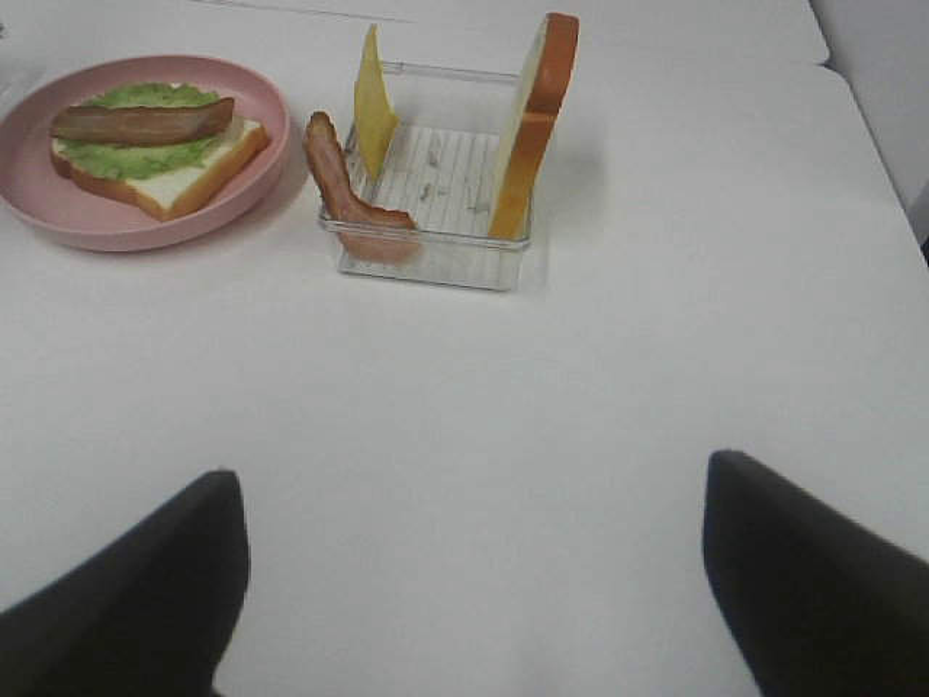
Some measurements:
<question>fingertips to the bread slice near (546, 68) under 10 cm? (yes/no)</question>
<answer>no</answer>
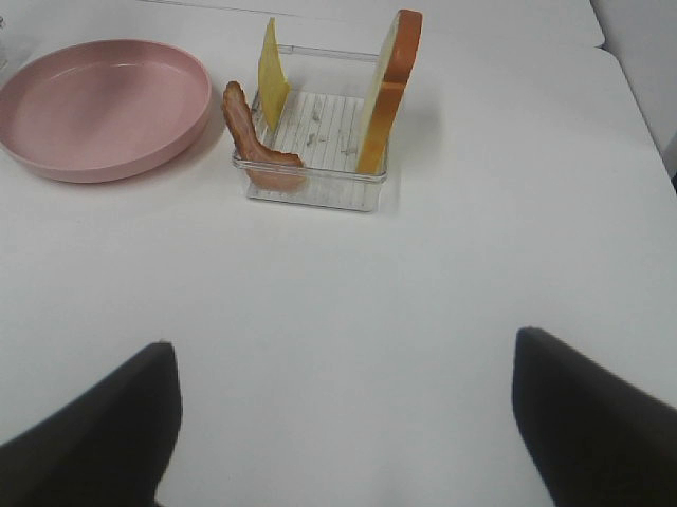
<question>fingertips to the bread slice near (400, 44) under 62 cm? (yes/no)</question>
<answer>yes</answer>
